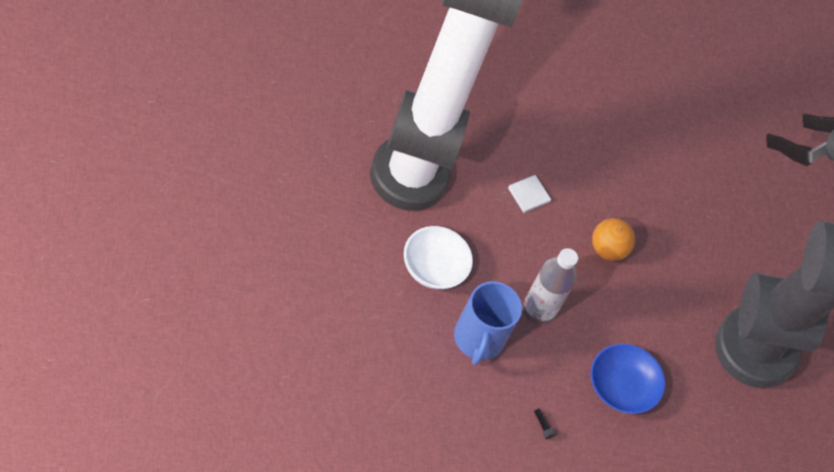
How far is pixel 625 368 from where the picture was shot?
4179 mm

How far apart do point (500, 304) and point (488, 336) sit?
98 mm

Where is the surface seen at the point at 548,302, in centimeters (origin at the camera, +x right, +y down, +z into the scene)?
(21.4, 10.8, 412.1)

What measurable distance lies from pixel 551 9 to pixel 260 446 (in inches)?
40.57

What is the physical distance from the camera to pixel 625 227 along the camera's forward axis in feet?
13.909

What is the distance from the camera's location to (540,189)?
169.57 inches

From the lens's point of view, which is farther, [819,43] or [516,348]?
[819,43]

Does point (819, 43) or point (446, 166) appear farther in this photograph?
point (819, 43)

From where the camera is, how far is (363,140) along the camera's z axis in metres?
4.289

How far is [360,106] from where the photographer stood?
432.0cm

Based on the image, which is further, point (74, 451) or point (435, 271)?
point (435, 271)

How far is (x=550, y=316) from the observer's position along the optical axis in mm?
4165

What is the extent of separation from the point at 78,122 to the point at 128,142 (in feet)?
0.292

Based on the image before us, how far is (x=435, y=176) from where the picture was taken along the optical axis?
13.920ft

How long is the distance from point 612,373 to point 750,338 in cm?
23.6

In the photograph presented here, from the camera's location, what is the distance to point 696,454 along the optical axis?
4.134 m

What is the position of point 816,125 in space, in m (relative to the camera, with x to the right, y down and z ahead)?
(0.685, -0.190, 4.332)
